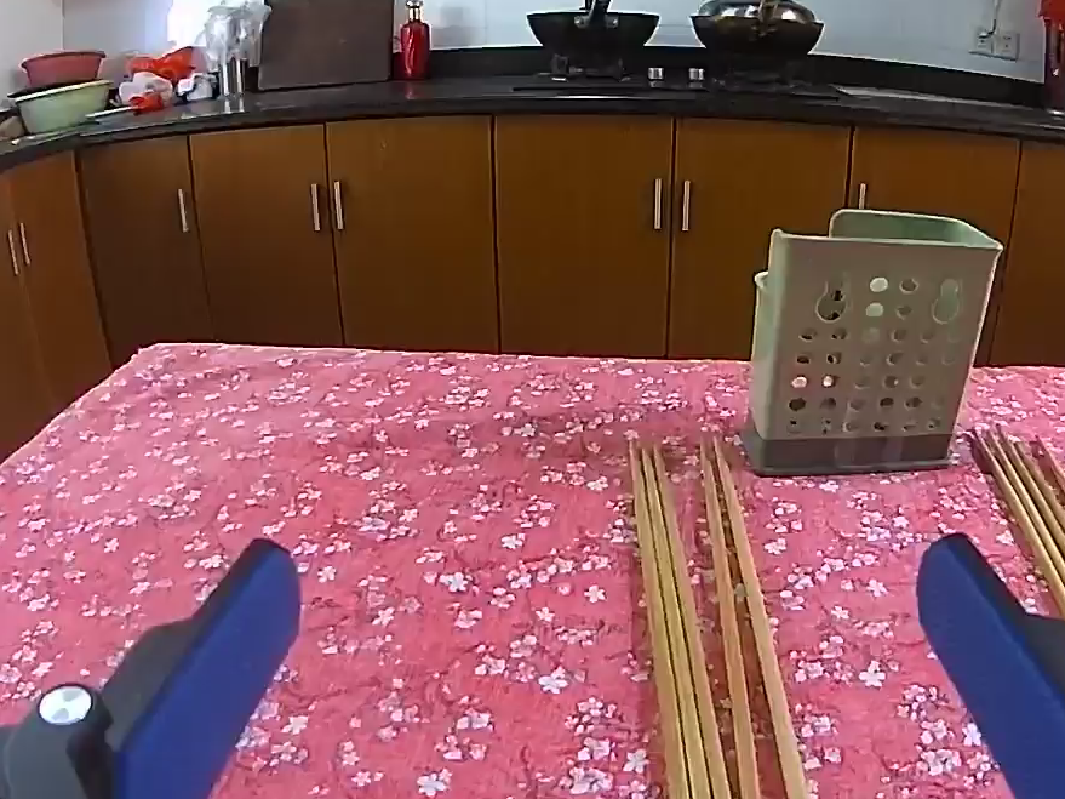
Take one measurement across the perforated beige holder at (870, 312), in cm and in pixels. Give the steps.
Real size ≈ 15.4 cm
Opposite edges: (862, 470), (882, 212)
Size in the image = √((882 − 862)² + (470 − 212)²) = 259 px
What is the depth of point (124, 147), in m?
1.51
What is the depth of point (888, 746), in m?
0.23
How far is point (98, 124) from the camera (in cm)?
162.3
